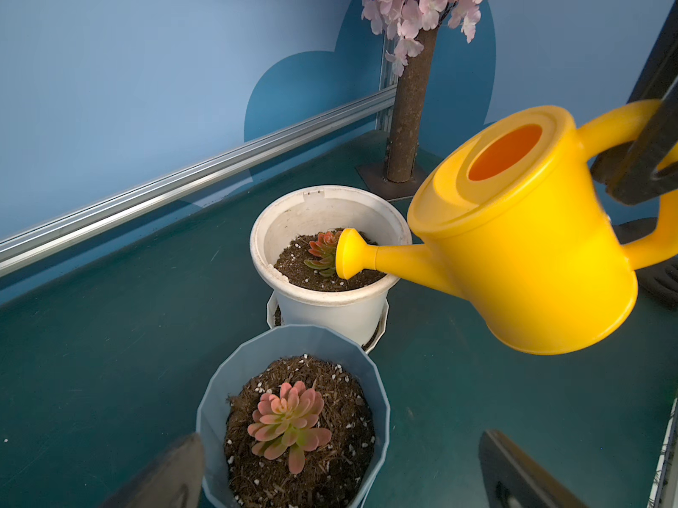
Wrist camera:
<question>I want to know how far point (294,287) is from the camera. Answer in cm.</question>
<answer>24.3 centimetres</answer>
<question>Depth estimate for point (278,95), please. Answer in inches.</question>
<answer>22.6 inches</answer>
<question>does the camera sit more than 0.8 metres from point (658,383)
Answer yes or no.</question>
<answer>No</answer>
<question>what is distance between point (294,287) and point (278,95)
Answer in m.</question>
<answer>0.461 metres</answer>
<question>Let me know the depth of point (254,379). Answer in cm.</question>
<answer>24.8 centimetres</answer>
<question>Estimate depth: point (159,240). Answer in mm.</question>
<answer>483 millimetres</answer>
